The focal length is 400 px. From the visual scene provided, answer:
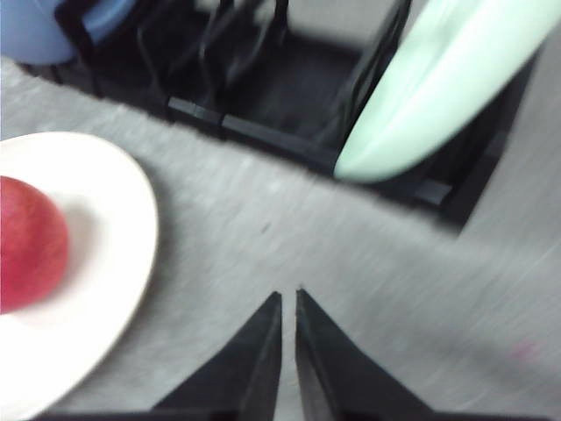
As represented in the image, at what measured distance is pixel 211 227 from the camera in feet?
0.860

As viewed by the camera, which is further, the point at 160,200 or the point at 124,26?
the point at 124,26

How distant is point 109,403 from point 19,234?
3.98 inches

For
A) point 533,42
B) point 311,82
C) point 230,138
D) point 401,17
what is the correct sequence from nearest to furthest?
point 533,42 < point 401,17 < point 230,138 < point 311,82

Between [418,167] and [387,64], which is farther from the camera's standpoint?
[387,64]

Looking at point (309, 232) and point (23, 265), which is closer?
point (23, 265)

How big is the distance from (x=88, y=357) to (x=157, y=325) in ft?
0.124

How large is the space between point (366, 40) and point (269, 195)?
16.9cm

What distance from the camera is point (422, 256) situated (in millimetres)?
235

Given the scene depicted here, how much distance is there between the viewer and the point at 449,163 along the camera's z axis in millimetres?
248

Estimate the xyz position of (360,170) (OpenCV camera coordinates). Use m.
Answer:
(0.033, -0.018, 0.179)

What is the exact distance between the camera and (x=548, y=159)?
0.259m

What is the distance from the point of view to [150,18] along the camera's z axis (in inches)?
9.98

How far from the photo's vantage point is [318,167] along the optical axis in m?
0.260

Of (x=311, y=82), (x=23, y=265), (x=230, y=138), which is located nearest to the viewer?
(x=23, y=265)

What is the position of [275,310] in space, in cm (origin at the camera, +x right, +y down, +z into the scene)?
(-0.3, 2.8, 11.0)

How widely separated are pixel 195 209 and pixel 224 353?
0.635 ft

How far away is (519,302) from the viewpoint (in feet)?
0.710

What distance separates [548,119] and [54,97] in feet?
1.275

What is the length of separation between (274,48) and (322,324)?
0.275m

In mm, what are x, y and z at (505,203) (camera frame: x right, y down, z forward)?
(135, -4, 247)

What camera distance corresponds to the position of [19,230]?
0.204 meters

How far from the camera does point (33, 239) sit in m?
0.210
